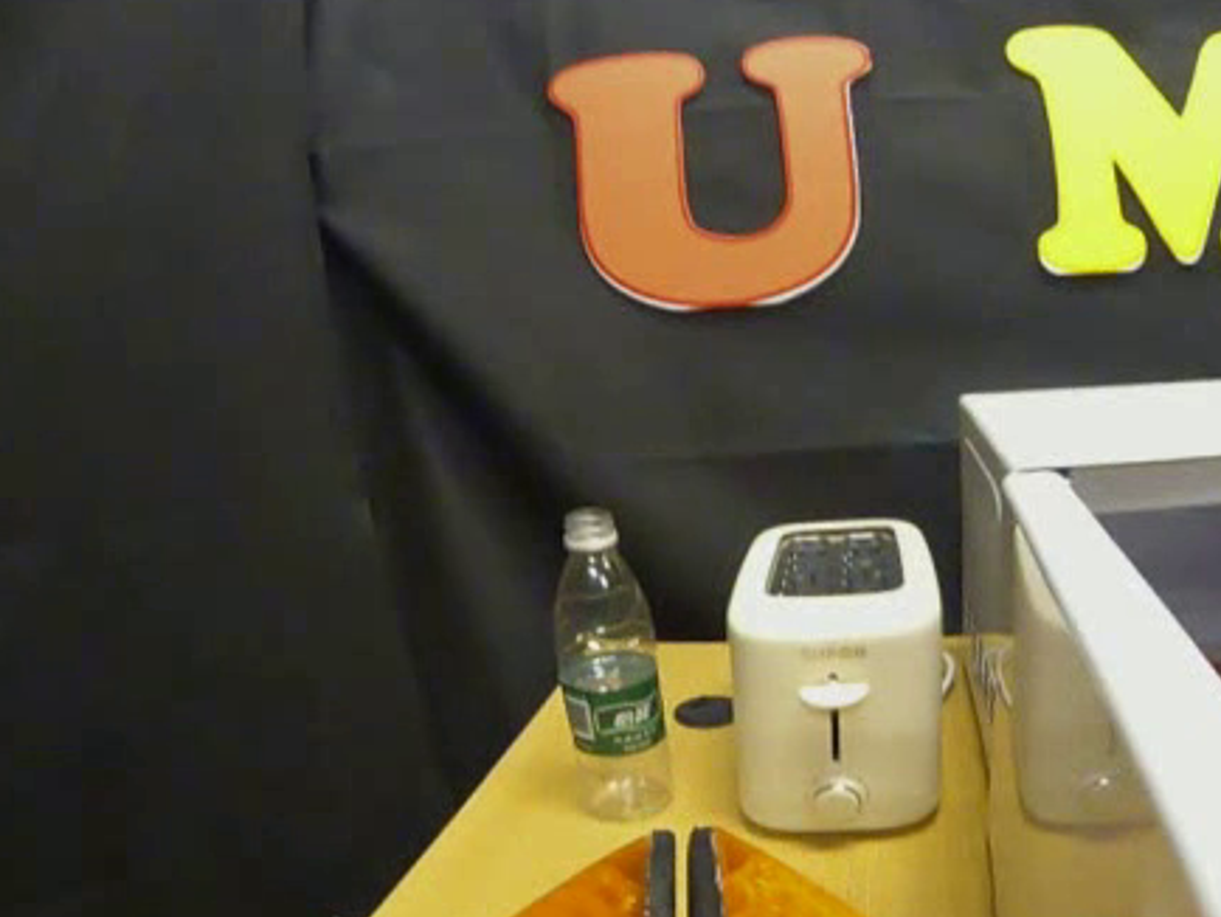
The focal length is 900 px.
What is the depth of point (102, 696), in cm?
58.4
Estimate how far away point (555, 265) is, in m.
0.80
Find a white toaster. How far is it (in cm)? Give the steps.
Position in the image: (831, 617)
Endpoints: (732, 676), (943, 676)
Apparent size = 943 − 732 = 211 px
Actual size ≈ 11.1 cm
Distance = focal length × actual size / apparent size = 900 × 11.1 / 211 = 47.3 cm
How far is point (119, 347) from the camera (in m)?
0.61
